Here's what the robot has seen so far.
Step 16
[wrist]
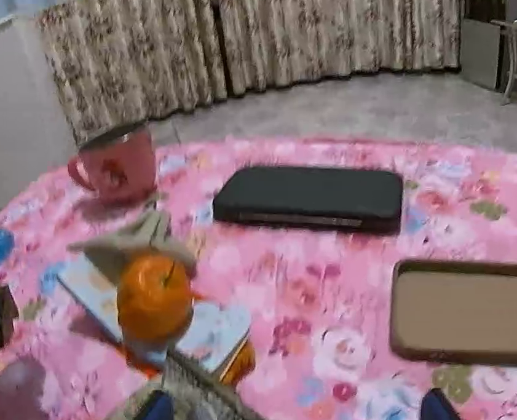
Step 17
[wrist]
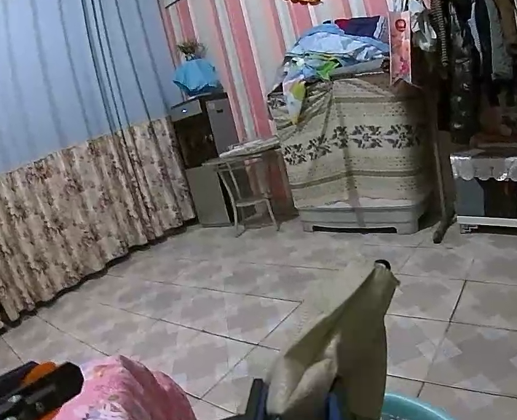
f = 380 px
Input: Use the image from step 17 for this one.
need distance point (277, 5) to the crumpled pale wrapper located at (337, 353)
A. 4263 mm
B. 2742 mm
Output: B
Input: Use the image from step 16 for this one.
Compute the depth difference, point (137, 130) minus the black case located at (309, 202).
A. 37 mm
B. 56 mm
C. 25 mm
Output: B
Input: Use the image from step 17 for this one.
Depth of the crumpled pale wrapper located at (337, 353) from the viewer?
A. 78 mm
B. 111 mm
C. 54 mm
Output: B
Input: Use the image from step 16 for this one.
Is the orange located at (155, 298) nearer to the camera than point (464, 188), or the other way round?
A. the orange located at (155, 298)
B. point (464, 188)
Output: A
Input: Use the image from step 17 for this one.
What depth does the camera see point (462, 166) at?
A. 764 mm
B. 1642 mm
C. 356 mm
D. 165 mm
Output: B
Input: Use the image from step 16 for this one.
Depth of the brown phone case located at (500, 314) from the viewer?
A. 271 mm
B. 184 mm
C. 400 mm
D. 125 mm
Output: B
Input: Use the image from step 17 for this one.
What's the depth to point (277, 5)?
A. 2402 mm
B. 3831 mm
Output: A
